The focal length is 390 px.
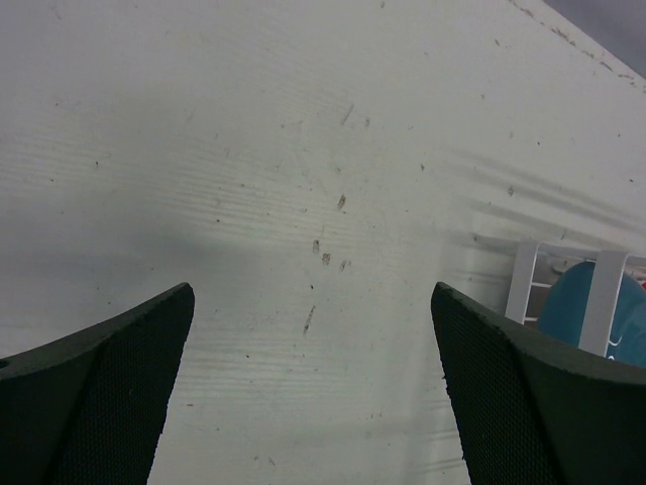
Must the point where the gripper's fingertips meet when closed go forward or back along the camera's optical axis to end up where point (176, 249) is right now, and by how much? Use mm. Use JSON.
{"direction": "forward", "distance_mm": 62}

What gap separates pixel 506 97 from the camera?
314 millimetres

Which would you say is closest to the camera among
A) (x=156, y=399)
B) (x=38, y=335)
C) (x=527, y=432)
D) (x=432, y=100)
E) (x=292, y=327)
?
(x=527, y=432)

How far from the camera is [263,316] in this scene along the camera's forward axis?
237 mm

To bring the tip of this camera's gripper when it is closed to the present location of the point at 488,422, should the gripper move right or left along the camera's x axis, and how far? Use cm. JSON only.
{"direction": "right", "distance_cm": 4.8}

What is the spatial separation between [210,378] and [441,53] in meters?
0.266

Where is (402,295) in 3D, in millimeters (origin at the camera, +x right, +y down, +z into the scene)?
(53, 36, 286)

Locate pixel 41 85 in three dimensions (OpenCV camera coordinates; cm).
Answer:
(-13.0, -7.2, 17.5)

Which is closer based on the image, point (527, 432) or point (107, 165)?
point (527, 432)

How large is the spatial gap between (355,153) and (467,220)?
114 mm

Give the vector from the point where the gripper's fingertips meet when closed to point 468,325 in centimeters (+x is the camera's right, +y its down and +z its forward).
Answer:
(4.8, -0.2, -3.6)

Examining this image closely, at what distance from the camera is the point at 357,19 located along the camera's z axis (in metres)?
0.245

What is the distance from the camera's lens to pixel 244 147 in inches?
8.70

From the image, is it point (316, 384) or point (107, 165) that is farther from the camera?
point (316, 384)

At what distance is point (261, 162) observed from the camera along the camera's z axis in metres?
0.227

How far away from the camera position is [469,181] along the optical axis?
1.002 feet

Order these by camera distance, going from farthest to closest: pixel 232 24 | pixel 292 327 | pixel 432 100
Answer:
1. pixel 432 100
2. pixel 292 327
3. pixel 232 24

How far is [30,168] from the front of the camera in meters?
0.177

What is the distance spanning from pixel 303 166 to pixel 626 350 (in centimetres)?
25.1

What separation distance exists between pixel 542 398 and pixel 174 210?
0.614 feet

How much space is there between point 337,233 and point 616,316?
19.7 cm

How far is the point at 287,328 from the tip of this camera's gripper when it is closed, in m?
0.103

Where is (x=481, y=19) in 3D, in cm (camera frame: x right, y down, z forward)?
(11.5, -17.0, 29.4)

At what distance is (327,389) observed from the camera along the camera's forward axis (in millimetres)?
265

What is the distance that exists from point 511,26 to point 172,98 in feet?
0.881

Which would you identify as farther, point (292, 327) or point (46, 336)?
point (292, 327)

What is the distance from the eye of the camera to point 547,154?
346 millimetres
